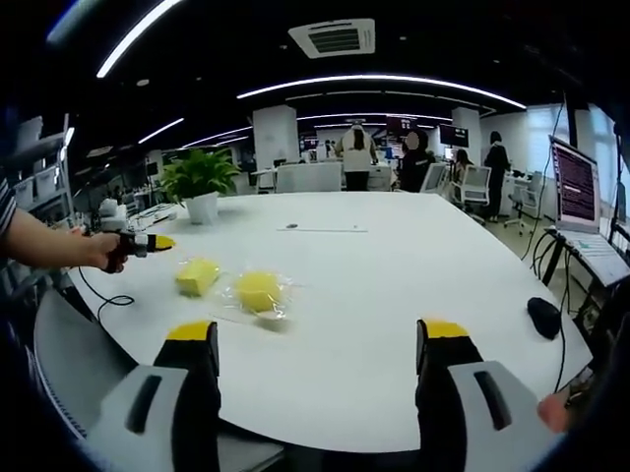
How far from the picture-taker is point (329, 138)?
5.364m

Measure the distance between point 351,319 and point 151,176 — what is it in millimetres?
6209

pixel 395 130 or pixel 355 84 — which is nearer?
pixel 395 130

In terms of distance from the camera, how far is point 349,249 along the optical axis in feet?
1.673

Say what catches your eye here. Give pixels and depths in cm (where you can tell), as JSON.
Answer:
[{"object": "white round table", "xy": [413, 295], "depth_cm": 32.5}, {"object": "potted green plant", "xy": [200, 181], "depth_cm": 74.7}, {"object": "dark computer mouse", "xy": [543, 317]}, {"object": "yellow squarish block", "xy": [197, 276], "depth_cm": 35.6}, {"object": "lit laptop screen", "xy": [577, 185]}, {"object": "clear plastic wrapper", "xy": [268, 317]}]

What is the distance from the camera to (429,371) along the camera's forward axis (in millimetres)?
64

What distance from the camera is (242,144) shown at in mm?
5140

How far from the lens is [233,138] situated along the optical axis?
504.3 cm

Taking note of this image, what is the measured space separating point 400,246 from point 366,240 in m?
0.093

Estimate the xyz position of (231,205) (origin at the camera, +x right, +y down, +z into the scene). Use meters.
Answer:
(-0.485, -0.157, 1.105)

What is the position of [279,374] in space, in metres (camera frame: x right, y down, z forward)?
(-0.047, 0.176, 0.210)

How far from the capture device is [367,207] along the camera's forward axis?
0.832m

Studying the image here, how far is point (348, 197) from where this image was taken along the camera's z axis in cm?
102.5

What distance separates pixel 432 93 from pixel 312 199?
16.408 ft

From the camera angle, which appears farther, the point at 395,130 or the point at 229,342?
the point at 395,130

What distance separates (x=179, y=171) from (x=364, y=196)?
34.66 inches

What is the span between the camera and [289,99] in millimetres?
4561

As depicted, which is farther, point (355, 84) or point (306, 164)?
point (355, 84)
